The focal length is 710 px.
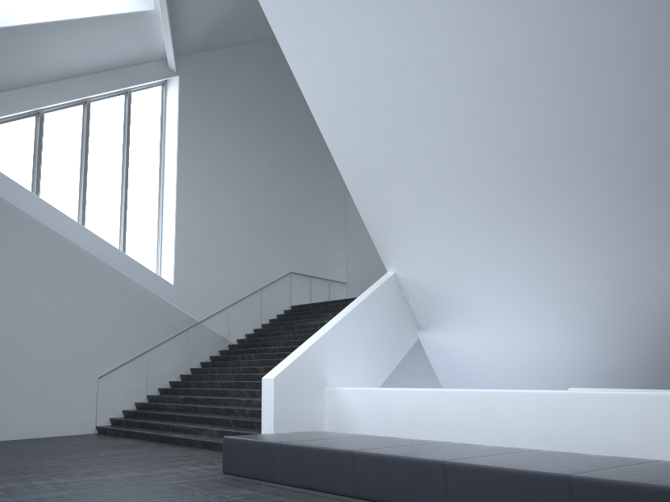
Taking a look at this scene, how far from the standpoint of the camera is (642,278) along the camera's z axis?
1152 centimetres

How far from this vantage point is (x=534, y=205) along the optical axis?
1186 cm

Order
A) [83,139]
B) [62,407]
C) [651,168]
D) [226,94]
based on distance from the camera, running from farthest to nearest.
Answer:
[226,94] → [83,139] → [62,407] → [651,168]

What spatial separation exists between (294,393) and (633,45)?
724 cm

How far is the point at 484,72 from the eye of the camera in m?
10.4

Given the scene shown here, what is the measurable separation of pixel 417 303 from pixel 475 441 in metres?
7.13

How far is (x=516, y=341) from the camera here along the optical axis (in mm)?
15625

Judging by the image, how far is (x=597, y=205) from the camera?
35.8 ft

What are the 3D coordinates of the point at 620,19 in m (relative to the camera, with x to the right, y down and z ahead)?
(3.30, -2.67, 8.43)

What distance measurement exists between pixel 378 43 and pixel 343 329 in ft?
18.1

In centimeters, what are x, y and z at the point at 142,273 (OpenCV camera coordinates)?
(-488, 57, 1796)

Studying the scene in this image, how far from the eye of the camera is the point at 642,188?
10.1m

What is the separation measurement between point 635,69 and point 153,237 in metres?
13.6

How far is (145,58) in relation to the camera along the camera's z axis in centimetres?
1858

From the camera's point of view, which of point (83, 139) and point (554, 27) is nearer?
point (554, 27)

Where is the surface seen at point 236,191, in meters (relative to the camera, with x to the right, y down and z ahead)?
(-2.95, -1.79, 21.41)

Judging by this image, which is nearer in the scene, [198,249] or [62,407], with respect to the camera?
[62,407]

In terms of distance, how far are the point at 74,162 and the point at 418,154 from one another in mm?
9040

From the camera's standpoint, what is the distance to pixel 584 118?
32.3 feet

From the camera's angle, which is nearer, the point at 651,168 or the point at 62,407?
the point at 651,168

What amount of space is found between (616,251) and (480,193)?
2.42 metres

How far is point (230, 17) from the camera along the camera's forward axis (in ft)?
65.9

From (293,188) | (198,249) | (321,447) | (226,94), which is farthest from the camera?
(293,188)
